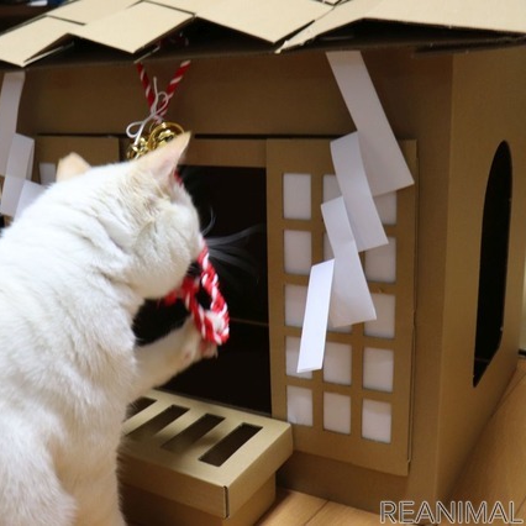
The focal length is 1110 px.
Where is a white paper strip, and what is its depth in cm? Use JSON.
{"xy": [369, 124], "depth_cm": 84.3}
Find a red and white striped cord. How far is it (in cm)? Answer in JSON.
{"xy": [208, 271], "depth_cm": 91.7}
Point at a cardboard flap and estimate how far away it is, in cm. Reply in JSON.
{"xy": [27, 41], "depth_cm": 94.8}
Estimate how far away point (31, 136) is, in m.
1.031
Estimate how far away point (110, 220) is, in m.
0.840
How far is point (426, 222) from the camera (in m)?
0.857
